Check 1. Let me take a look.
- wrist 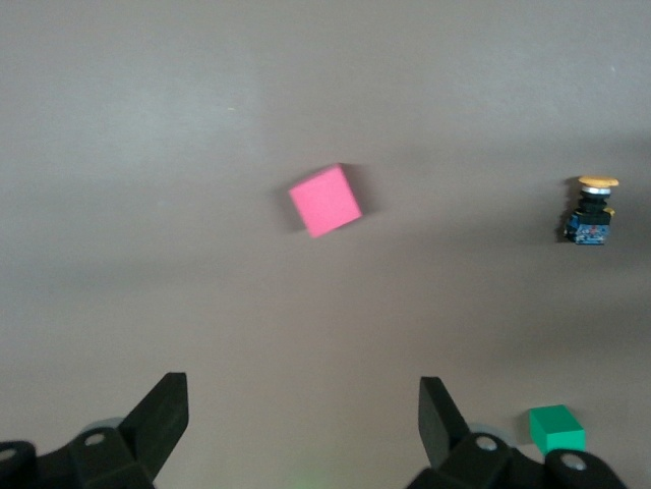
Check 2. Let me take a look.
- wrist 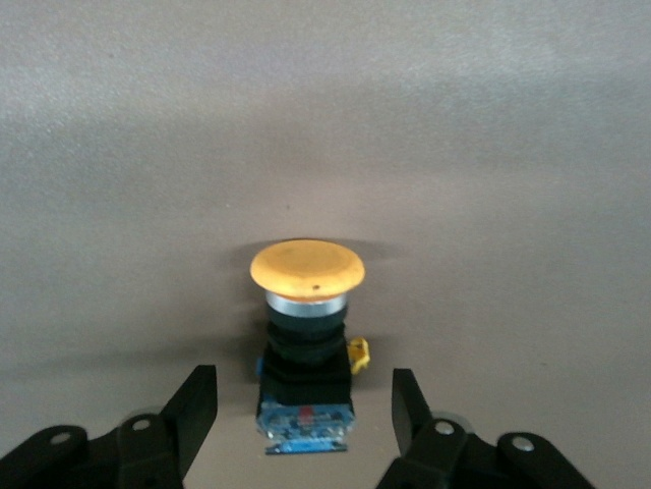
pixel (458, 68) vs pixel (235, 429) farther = pixel (235, 429)
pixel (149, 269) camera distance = 0.15 metres
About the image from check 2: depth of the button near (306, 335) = 0.13 metres
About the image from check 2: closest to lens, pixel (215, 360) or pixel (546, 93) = pixel (546, 93)
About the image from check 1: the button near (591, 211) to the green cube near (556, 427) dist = 0.29 metres
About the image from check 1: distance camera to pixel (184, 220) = 0.50 metres
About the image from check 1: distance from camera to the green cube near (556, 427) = 0.53 metres
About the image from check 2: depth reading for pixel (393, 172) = 0.15 metres
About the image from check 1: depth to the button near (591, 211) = 0.46 metres
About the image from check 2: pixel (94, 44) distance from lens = 0.13 metres
